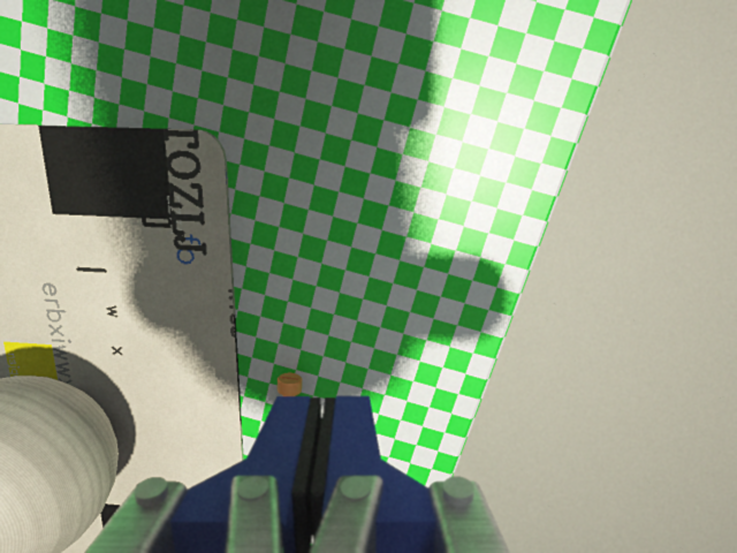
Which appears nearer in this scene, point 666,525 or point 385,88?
point 385,88

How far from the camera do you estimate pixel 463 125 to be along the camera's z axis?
170mm

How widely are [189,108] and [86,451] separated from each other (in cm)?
12.2

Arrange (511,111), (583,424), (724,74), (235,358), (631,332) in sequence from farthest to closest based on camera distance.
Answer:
(583,424)
(631,332)
(724,74)
(235,358)
(511,111)

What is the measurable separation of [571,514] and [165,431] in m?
0.98

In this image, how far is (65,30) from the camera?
0.568ft

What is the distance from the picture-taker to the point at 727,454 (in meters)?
0.92

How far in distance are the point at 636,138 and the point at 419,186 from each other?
73.7 centimetres

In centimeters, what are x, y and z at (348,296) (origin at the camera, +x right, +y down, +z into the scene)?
(-0.7, 0.7, 19.1)

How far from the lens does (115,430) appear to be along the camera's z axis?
0.22 meters

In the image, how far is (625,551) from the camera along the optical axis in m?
1.00

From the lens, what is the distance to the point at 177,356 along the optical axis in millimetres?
203

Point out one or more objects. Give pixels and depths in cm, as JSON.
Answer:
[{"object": "ball", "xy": [51, 463], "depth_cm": 16.5}]

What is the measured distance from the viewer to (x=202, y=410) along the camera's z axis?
21.0 cm

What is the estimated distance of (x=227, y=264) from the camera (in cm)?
19.0

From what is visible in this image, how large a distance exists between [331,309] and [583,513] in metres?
1.00

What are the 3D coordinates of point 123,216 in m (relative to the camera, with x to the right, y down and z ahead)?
(-0.089, -0.022, 0.188)

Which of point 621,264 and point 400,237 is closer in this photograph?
point 400,237
